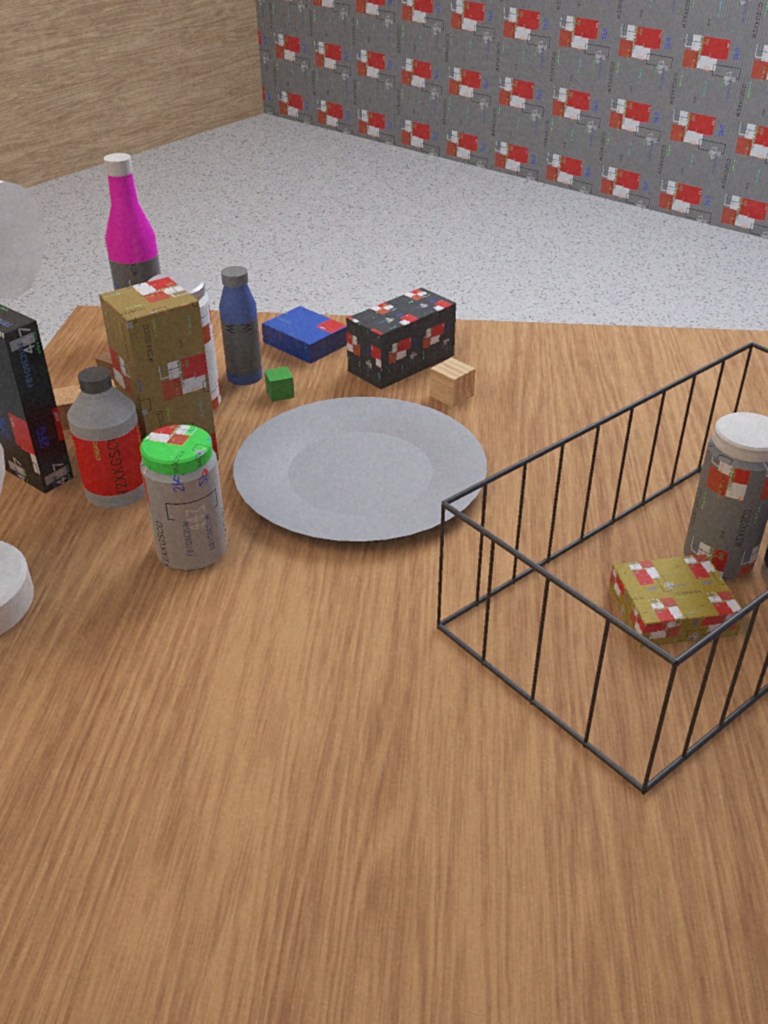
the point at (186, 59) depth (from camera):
158.8 inches
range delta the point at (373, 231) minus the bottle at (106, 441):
94.7 inches
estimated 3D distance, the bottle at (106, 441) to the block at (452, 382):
15.5 inches
